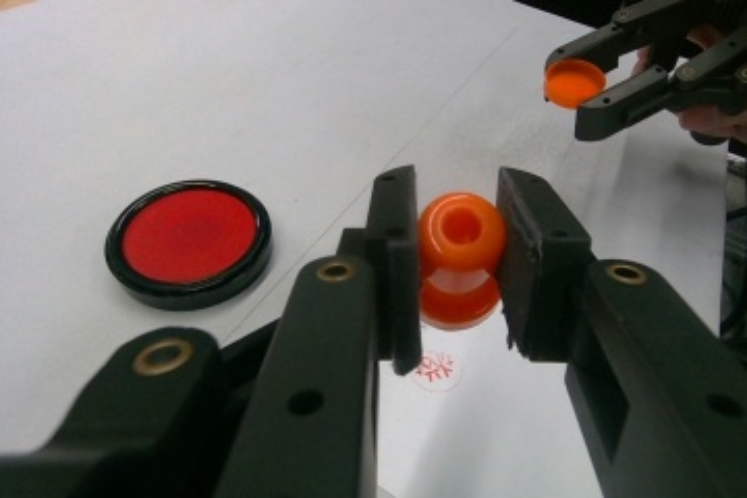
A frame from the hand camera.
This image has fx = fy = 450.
Select right or left: which side of the red disc located at (187, 237) is the small orange bottle located at (459, 220) on in the image?
1. left
2. right
=> 2
depth check: moving the small orange bottle located at (459, 220) to the red disc located at (187, 237), does it go closer to the camera or farther from it?
1. closer
2. farther
=> 2
Does the red disc located at (187, 237) come in wider than 2.5 centimetres?
1. Yes
2. No
=> 1
